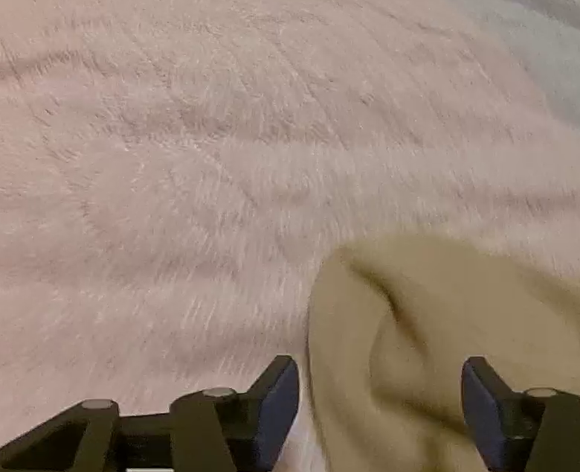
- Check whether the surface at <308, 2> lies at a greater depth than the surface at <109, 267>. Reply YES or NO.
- YES.
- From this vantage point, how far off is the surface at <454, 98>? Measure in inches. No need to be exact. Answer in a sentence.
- I'd estimate 13 inches.
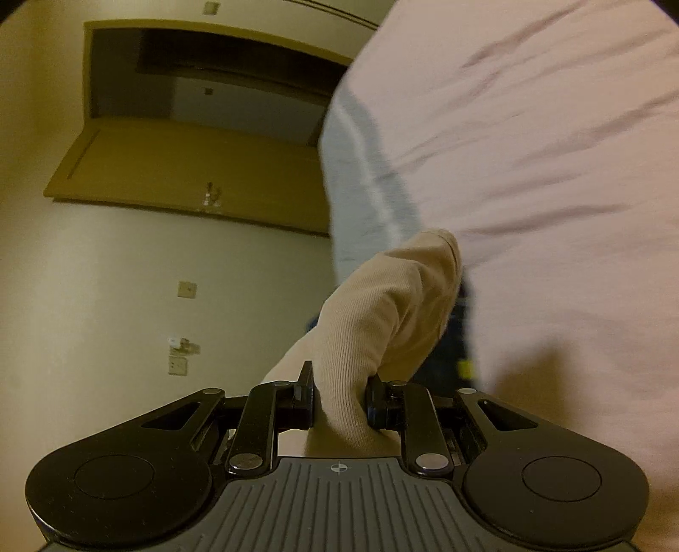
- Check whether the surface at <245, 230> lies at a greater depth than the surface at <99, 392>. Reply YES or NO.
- YES.
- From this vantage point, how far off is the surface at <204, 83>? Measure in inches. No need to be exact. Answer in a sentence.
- I'd estimate 76 inches.
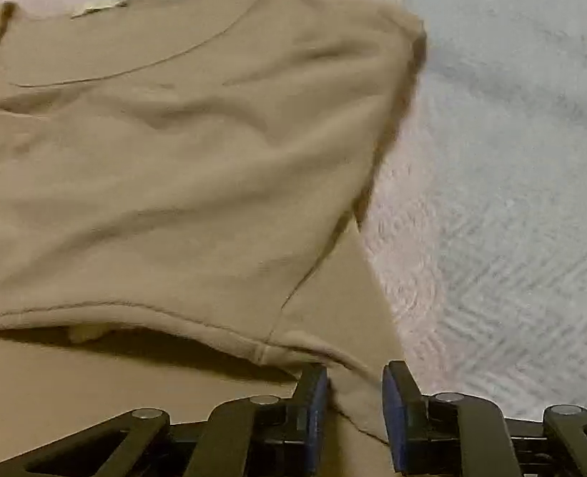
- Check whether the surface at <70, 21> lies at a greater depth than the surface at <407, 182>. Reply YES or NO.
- YES.
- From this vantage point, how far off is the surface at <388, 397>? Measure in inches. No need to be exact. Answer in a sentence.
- I'd estimate 5 inches.
